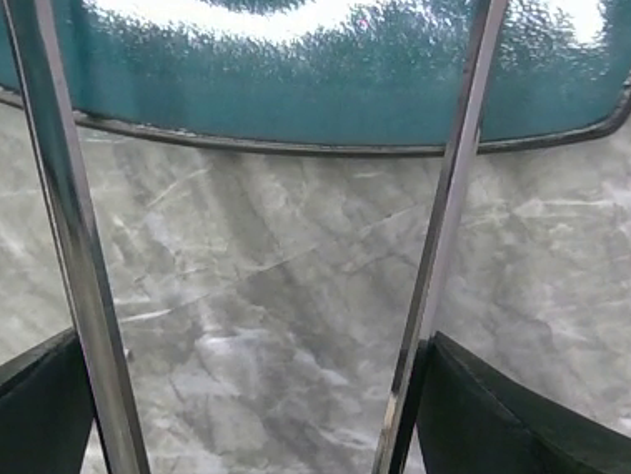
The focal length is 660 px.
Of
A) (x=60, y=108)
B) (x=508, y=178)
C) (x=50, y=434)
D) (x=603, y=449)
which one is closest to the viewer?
(x=603, y=449)

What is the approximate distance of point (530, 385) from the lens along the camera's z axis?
0.198m

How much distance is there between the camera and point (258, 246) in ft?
0.624

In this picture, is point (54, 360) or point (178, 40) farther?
point (178, 40)

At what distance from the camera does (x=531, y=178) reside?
0.183 m

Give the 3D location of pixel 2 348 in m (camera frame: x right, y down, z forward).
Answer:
(-0.100, 0.036, 0.202)

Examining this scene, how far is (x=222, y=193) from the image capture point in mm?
187

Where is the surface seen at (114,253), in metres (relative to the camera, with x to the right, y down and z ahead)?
(-0.060, 0.005, 0.193)

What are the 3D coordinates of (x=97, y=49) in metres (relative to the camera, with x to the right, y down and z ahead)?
(-0.053, -0.046, 0.158)

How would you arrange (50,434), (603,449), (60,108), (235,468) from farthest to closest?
(235,468)
(60,108)
(50,434)
(603,449)

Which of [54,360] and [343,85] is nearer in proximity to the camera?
[54,360]

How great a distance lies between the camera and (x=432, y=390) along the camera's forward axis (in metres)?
0.130

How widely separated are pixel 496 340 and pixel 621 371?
0.038m

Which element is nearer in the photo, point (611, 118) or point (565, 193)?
point (611, 118)

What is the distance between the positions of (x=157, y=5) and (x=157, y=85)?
0.019 metres

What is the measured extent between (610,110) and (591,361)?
7.9 centimetres

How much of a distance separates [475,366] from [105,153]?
0.121 metres

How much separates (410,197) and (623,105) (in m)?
0.057

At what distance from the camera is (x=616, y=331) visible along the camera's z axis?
19.2 cm

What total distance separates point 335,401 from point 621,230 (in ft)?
0.314

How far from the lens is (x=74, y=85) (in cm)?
16.0

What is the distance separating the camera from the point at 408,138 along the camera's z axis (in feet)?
0.530

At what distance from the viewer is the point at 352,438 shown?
204mm
